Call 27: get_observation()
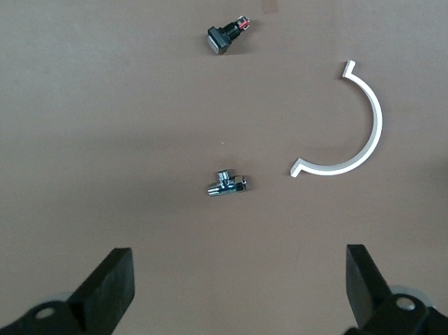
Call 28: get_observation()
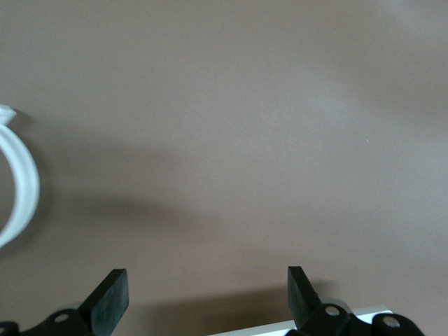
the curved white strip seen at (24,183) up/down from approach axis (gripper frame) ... up 1.6 inches
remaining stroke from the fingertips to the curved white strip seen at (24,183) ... 4.1 inches
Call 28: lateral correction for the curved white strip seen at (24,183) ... left
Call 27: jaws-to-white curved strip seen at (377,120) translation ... right 6.9 inches, up 1.0 inches, forward 14.6 inches
